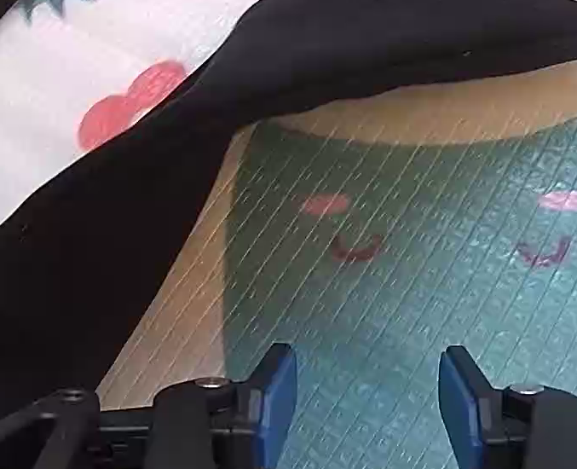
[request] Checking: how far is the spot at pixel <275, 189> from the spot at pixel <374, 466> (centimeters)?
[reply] 10.1
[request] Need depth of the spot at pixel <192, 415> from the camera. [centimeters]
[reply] 9.0
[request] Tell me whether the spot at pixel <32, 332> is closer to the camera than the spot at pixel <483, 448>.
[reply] Nope
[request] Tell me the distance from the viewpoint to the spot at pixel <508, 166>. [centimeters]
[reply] 20.7
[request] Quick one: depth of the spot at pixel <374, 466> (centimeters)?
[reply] 18.0
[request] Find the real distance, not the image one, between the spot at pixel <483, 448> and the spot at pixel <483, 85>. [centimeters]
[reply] 16.4
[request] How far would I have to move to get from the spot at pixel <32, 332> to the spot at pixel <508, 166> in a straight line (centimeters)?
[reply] 17.8
